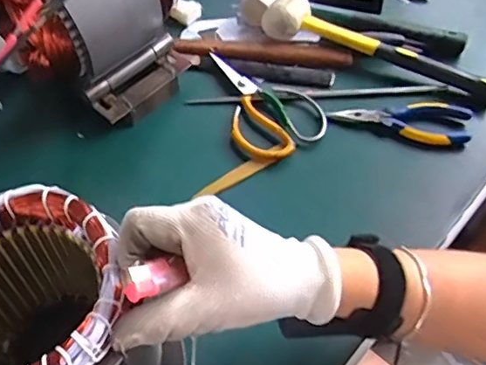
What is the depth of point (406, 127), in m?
0.58
